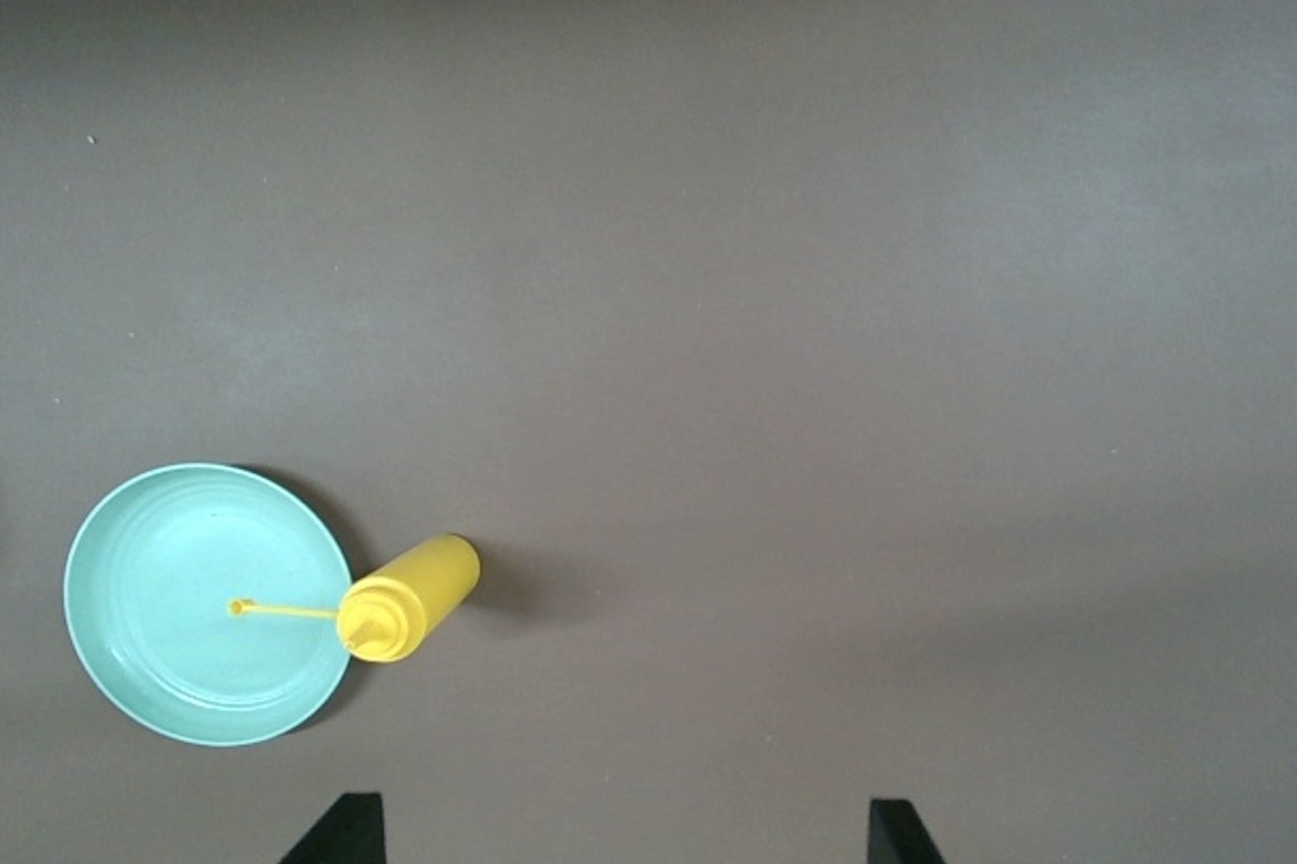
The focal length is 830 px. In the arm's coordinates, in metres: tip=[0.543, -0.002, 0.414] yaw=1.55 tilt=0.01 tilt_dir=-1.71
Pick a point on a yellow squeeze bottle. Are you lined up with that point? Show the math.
Yellow squeeze bottle: pixel (399, 602)
Where the gripper would land: (673, 534)
Offset right in the picture: about -0.141 m
Offset up in the picture: about -0.014 m
Picture right, in the arm's axes = (cos(yaw), sin(yaw)) = (cos(1.55), sin(1.55)) = (0.021, 1.000)
Picture up, in the arm's axes = (-sin(yaw), cos(yaw)) = (-1.000, 0.021)
Move = offset right * picture right + offset up * picture up = -0.141 * (0.021, 1.000) + (-0.014) * (-1.000, 0.021) = (0.011, -0.141) m
Goal = tip + move = (0.543, -0.002) + (0.011, -0.141) = (0.554, -0.143) m
Distance to move = sqrt(0.011^2 + (-0.141)^2) = 0.141 m
Lined up (within 0.02 m)? 0.141 >= 0.02, so no
